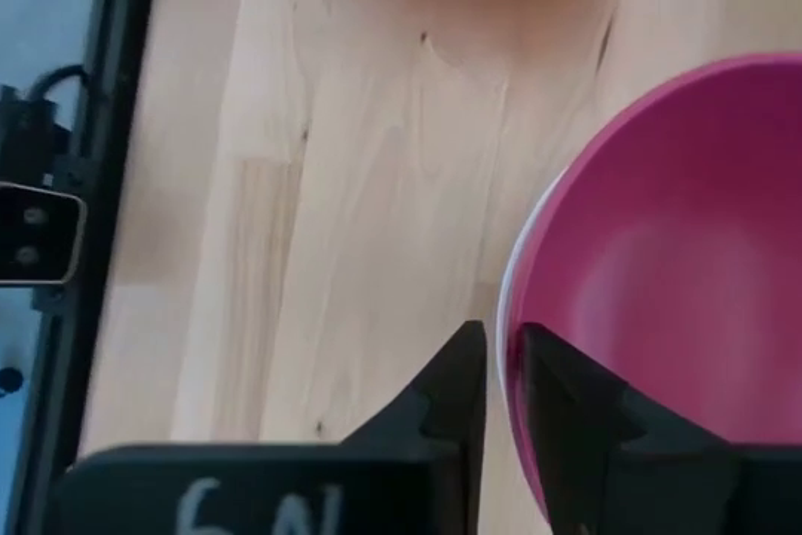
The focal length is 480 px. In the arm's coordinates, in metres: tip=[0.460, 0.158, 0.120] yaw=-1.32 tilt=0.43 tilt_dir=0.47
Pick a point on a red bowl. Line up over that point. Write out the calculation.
Red bowl: at (726, 265)
Spot straight below the gripper: (510, 320)
Gap right in the picture ≈ 0.070 m
Gap up in the picture ≈ 0.022 m
Picture right, in the arm's axes = (cos(yaw), sin(yaw)) = (cos(-1.32), sin(-1.32)) = (0.248, -0.969)
Picture up, in the arm's axes = (-sin(yaw), cos(yaw)) = (0.969, 0.248)
Move = gap right × picture right + gap up × picture up = 0.070 × (0.248, -0.969) + 0.022 × (0.969, 0.248) = (0.039, -0.062) m
Target = tip + move = (0.460, 0.158) + (0.039, -0.062) = (0.499, 0.096) m
Length of the move = √(0.039² + (-0.062)²) = 0.073 m
Lined up already (within 0.02 m)? 0.073 ≥ 0.02, so no
